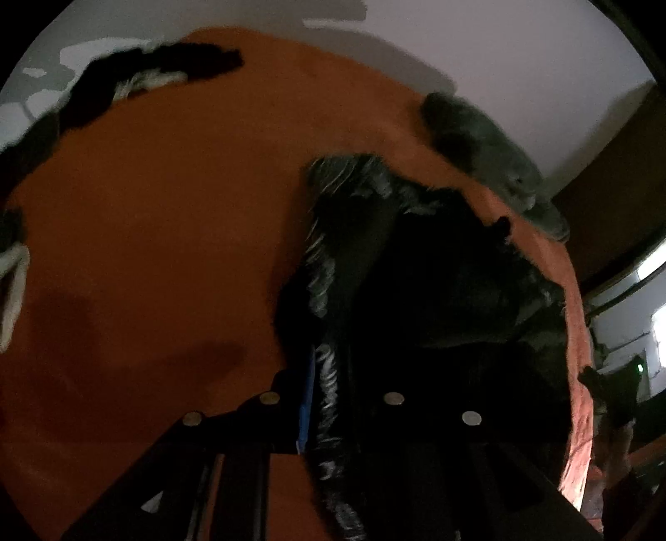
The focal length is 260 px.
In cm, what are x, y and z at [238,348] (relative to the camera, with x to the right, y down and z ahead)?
(-7.1, 5.2, 18.4)

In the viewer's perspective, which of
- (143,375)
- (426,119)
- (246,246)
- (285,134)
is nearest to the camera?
(143,375)

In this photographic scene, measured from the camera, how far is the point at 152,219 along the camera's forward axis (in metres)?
0.200

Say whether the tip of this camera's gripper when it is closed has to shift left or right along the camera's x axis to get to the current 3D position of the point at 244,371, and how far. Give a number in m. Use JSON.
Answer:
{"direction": "left", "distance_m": 0.065}

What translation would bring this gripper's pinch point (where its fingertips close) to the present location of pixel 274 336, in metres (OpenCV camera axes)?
(-0.044, 0.010, 0.068)

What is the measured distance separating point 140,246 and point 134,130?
8.61 inches

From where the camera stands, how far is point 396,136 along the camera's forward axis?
43.6 cm

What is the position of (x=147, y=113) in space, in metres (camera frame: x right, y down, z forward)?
(-0.288, -0.261, 0.258)

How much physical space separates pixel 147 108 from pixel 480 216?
24.59 inches

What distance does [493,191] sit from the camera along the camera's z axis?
467mm

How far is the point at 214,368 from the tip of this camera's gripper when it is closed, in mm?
100

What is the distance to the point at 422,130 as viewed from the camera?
50.3 cm

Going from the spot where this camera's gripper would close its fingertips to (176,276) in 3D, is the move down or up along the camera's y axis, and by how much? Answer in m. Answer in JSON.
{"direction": "up", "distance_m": 0.038}

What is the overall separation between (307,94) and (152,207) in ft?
1.248

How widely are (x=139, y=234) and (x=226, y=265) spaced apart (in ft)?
0.317

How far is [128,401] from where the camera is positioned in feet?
0.429

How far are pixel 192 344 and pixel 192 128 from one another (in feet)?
0.955

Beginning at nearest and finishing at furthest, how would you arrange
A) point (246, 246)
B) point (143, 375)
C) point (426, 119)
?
point (143, 375) → point (246, 246) → point (426, 119)

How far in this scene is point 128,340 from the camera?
0.150 m

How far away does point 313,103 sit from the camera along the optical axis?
1.294 feet

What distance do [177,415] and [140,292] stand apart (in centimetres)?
10.4

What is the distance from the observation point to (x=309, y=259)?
214mm

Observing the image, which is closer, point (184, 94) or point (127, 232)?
point (127, 232)

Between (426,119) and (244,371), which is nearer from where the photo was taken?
(244,371)

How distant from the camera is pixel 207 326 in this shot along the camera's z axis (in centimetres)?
18.2

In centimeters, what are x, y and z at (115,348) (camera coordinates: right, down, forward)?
(-16.9, 5.4, 14.2)
